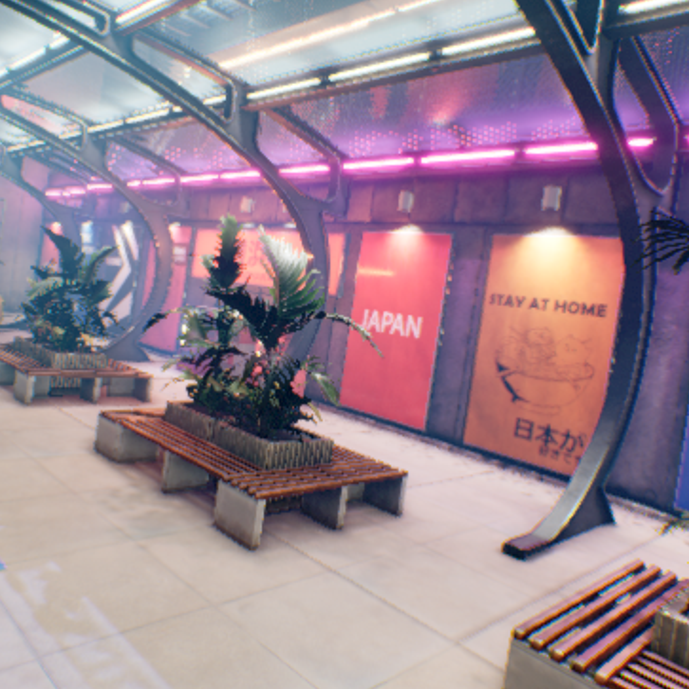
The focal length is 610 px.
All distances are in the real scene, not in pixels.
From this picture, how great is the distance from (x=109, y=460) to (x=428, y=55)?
763 centimetres

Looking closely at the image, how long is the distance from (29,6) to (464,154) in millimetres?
8072

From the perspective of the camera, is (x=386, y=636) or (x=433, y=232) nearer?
(x=386, y=636)

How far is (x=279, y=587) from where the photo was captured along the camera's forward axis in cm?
590

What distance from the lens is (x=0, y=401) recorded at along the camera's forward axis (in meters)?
11.3

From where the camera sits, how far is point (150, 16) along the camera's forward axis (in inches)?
355

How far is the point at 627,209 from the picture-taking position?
343 inches

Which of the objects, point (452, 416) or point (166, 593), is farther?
point (452, 416)

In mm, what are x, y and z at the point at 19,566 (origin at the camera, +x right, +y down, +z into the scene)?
(-2947, 1989, 5443)

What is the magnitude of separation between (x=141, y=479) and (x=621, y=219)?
25.2 ft

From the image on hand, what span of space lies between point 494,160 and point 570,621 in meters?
8.91

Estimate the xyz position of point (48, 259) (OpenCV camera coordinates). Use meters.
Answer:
(-14.53, -4.26, 28.71)

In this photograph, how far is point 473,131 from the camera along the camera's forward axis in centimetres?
1312

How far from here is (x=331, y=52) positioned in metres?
30.6

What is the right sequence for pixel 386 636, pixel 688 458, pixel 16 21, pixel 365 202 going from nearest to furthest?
pixel 386 636 < pixel 688 458 < pixel 365 202 < pixel 16 21

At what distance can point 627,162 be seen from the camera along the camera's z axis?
27.6ft

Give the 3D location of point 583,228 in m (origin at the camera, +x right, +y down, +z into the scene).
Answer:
(4.40, -2.19, 11.43)

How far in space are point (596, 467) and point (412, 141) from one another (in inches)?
339

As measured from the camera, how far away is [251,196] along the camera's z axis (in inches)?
716

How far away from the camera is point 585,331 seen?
442 inches

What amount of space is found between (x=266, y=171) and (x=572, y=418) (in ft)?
25.4

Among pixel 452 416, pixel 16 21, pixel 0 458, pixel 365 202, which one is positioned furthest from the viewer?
pixel 16 21

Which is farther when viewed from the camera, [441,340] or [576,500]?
[441,340]
